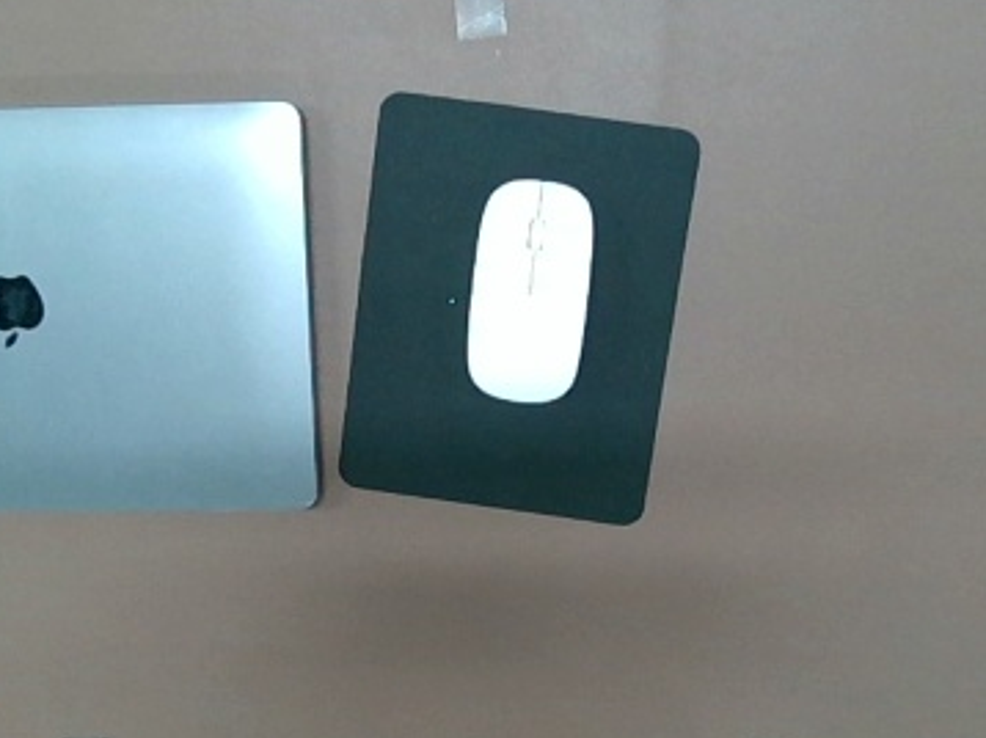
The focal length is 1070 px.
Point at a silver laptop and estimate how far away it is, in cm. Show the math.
Location: (34, 307)
Endpoints: (15, 111), (25, 508)
Size in the image = sqrt((25 - 15)^2 + (508 - 111)^2) = 397 px
True size ≈ 20.7 cm
Depth = focal length * true size / size in the image = 1070 * 20.7 / 397 = 55.8 cm
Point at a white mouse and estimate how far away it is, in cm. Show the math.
Location: (535, 229)
Endpoints: (518, 400), (541, 183)
Size in the image = sqrt((541 - 518)^2 + (400 - 183)^2) = 218 px
True size ≈ 11.1 cm
Depth = focal length * true size / size in the image = 1070 * 11.1 / 218 = 54.5 cm
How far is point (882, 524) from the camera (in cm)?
55.8
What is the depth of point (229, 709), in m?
0.59
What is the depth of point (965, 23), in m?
0.52
